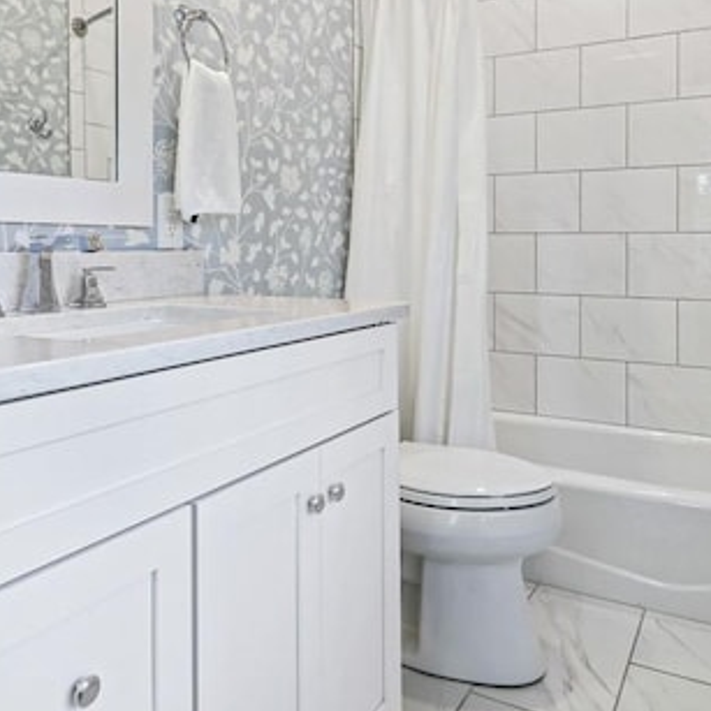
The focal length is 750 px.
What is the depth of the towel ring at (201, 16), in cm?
170.2
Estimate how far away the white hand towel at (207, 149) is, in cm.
167.5
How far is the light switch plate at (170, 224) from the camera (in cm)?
166.2
